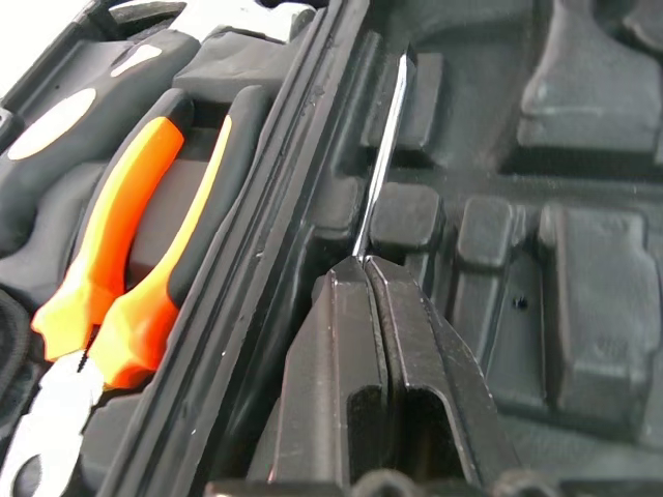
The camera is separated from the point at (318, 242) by 11.2 centimeters.
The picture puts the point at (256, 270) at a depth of 10.2 centimeters.
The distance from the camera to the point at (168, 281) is 10.8 centimeters.
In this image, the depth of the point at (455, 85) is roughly 13.6 centimeters.
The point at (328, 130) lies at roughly 12.1 centimeters from the camera.
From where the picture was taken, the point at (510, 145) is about 11.7 centimeters away.
